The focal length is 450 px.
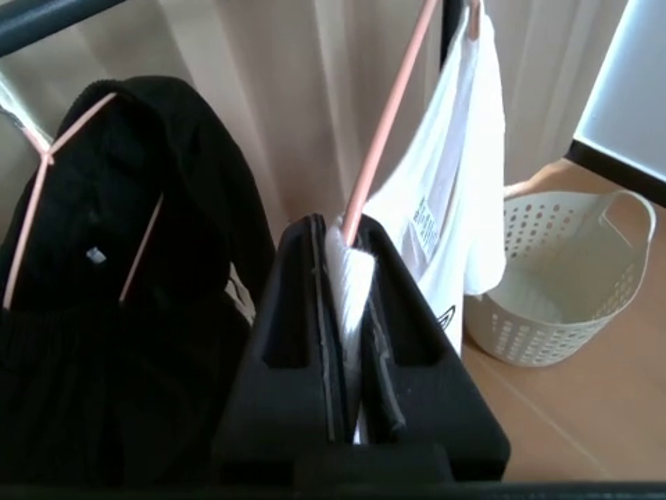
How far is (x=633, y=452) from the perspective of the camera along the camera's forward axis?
110.9 centimetres

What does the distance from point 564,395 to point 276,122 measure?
1.038 m

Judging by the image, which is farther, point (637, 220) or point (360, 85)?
point (637, 220)

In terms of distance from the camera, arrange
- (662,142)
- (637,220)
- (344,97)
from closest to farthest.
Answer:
1. (344,97)
2. (637,220)
3. (662,142)

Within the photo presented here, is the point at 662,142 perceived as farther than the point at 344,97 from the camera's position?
Yes

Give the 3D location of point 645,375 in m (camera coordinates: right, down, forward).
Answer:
(0.805, 0.325, 1.207)

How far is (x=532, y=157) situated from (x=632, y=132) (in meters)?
0.285

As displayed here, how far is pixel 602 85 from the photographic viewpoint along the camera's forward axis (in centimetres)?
141.0

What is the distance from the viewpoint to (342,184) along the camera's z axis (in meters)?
0.879

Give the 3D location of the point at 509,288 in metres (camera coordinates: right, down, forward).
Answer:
(0.517, 0.112, 1.357)

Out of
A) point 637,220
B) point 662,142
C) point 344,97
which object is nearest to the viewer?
point 344,97

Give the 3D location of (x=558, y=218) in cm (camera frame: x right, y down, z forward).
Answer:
(59.2, -8.3, 122.4)

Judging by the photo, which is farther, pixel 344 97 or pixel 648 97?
pixel 648 97

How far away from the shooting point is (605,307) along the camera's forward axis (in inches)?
44.85

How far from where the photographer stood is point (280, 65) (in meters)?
0.598

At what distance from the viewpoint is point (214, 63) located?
0.528 meters

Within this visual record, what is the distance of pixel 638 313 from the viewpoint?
1.307 metres

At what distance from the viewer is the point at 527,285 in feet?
4.445

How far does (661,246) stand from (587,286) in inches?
15.39

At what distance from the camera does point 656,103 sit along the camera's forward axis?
1312 millimetres

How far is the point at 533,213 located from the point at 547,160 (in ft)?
1.449

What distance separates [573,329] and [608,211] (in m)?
0.332

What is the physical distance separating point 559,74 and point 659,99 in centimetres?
30.6
